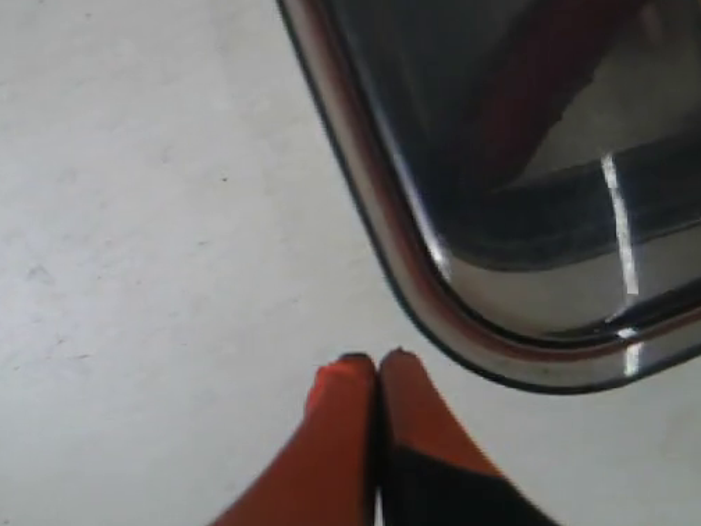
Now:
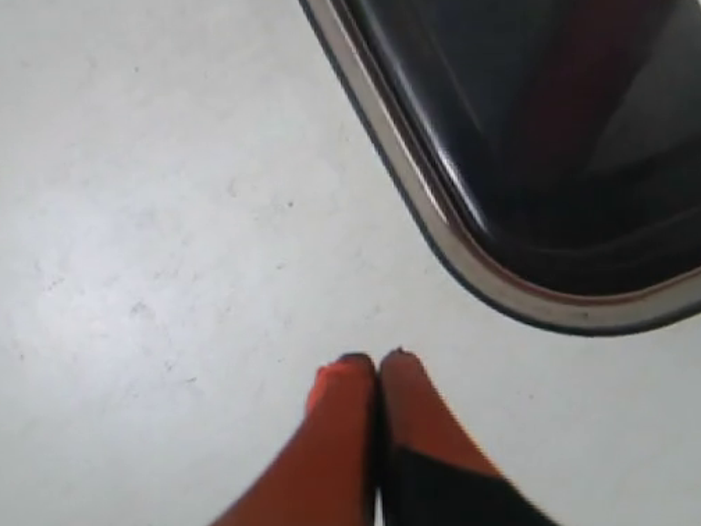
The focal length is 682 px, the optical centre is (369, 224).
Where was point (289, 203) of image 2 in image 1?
[222, 179]
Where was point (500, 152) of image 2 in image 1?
[440, 154]
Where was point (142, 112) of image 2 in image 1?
[79, 63]
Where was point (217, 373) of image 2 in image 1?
[114, 351]
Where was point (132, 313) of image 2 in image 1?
[29, 277]
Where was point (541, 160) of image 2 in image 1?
[478, 168]
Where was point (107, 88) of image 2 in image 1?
[45, 33]
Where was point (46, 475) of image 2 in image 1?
out of view
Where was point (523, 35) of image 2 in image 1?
[475, 46]
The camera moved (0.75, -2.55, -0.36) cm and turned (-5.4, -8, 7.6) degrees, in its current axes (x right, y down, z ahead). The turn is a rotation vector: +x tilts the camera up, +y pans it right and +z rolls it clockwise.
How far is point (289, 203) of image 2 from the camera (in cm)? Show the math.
Same point in image 1: (222, 179)
Lens distortion: small
Without the rotation = (222, 179) rotated by (5.4, 8, -7.6) degrees = (309, 129)
Shift in y = 129 − 203 = -74 px
Pixels from centre = 129 − 224 = -95 px
Depth = (focal length × move down − pixels from centre × move ahead) / shift = (682 × (-2.55) − (-95) × (-0.36)) / (-74) = (-1739.1 − 34.2) / (-74) = -1773.3 / (-74) = 24.0 cm
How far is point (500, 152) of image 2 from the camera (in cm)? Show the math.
Same point in image 1: (440, 154)
Lens distortion: small
Without the rotation = (440, 154) rotated by (5.4, 8, -7.6) degrees = (525, 70)
Shift in y = 70 − 152 = -82 px
Pixels from centre = 70 − 224 = -154 px
Depth = (focal length × move down − pixels from centre × move ahead) / shift = (682 × (-2.55) − (-154) × (-0.36)) / (-82) = (-1739.1 − 55.44) / (-82) = -1794.54 / (-82) = 21.9 cm
